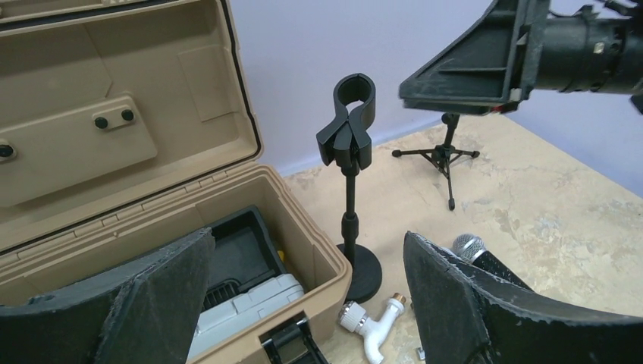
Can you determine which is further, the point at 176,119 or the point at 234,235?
the point at 234,235

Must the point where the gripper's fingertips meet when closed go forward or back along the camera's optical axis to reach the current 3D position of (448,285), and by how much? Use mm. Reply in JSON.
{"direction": "back", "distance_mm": 53}

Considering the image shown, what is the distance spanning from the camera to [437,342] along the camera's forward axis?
0.104m

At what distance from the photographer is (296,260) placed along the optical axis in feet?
1.623

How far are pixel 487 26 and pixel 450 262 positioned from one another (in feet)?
0.730

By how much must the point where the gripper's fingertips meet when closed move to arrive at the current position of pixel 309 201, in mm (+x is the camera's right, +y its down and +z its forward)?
(-28, 10, 525)

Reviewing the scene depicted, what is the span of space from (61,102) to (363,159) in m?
0.339

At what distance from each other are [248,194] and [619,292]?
59.9 cm

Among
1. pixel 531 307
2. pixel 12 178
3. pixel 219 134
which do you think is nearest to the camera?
pixel 531 307

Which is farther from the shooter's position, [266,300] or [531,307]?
[266,300]

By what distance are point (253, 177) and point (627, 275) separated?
0.624m

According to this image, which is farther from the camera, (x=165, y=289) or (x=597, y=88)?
(x=597, y=88)

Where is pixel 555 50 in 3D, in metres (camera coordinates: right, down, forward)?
(0.178, -0.105, 0.250)

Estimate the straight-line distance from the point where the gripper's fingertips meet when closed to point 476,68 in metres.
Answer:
0.194

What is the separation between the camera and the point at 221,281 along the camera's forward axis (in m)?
0.479

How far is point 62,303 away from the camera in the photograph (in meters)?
0.067

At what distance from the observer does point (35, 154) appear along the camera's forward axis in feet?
1.169

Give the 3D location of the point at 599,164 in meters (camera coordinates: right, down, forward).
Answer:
(0.612, -0.045, 0.720)

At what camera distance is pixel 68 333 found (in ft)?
0.202

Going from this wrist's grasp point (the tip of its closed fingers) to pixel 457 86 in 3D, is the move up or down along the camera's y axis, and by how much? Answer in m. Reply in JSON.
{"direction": "up", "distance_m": 0.102}

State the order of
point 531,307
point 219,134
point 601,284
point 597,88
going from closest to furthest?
point 531,307
point 597,88
point 219,134
point 601,284

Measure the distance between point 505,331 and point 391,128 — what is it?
0.791 m

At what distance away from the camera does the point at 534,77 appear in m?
0.239

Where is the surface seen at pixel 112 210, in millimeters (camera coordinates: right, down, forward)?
(-279, 33, 420)

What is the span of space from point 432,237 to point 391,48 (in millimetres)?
395

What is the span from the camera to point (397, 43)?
2.225ft

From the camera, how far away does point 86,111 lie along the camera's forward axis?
0.363 m
